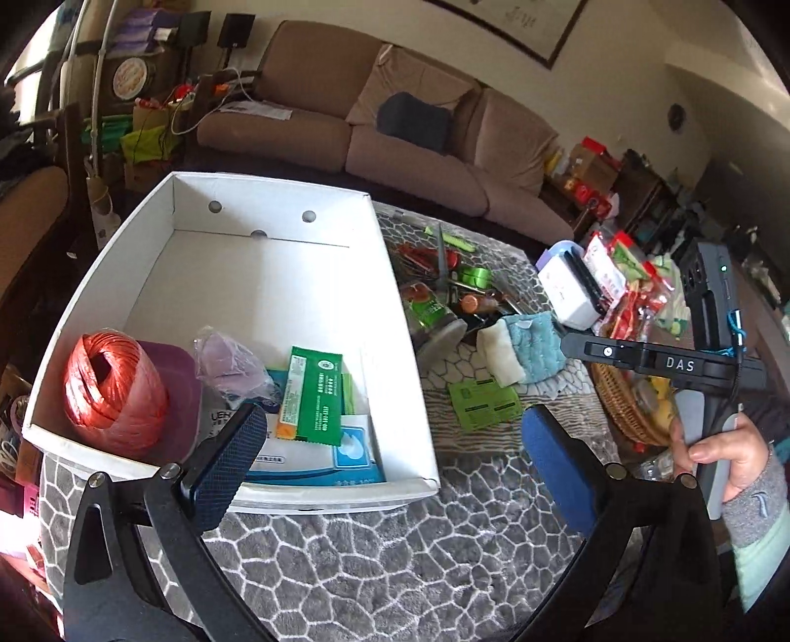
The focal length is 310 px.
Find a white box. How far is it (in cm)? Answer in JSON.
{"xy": [185, 266], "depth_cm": 34.6}
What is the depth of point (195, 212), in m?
0.370
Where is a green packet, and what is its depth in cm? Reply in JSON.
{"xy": [311, 411], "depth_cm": 26.6}
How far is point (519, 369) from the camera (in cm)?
42.6
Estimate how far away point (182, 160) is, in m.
0.942
